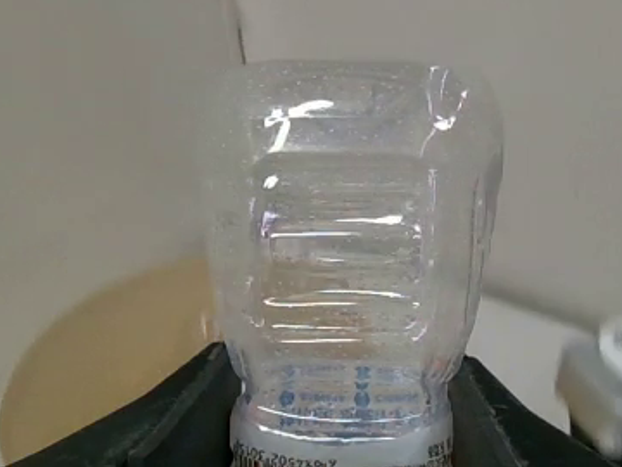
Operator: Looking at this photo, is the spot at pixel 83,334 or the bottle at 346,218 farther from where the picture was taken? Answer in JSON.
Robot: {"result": "spot at pixel 83,334"}
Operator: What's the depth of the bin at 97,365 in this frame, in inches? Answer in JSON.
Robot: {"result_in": 19.9}
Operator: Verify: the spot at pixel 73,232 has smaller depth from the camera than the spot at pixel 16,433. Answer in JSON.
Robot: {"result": false}
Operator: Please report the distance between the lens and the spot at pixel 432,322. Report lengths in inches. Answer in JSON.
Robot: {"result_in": 5.2}
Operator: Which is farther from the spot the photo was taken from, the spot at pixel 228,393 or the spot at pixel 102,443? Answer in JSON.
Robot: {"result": "spot at pixel 228,393"}
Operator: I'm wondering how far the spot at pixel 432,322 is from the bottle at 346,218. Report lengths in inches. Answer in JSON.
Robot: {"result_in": 1.0}
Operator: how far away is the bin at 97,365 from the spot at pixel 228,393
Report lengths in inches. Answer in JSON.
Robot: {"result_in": 16.0}
